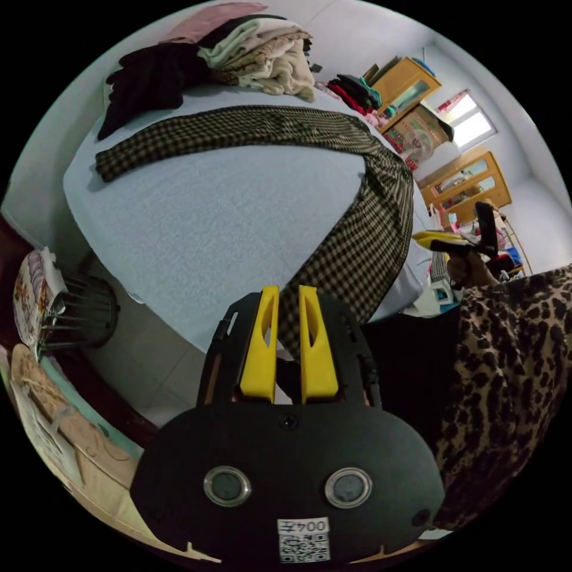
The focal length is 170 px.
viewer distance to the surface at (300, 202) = 0.26 m
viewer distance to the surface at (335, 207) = 0.30 m
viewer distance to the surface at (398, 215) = 0.39 m
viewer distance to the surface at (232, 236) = 0.21 m
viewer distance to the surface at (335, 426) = 0.04 m
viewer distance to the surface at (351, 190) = 0.34 m
